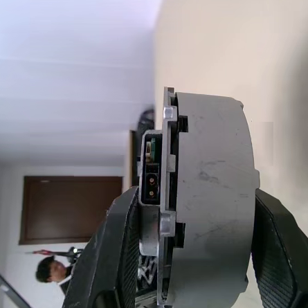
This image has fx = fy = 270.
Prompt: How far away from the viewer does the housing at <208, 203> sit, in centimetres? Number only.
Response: 7.7

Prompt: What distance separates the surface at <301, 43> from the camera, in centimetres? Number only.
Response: 18.9

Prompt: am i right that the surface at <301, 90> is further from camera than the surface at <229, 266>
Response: yes

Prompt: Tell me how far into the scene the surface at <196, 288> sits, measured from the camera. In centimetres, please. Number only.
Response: 8.2

